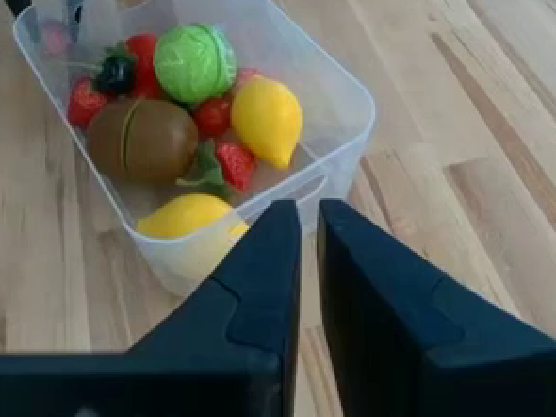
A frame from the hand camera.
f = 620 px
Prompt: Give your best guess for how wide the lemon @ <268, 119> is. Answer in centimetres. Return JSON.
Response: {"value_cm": 4.2}

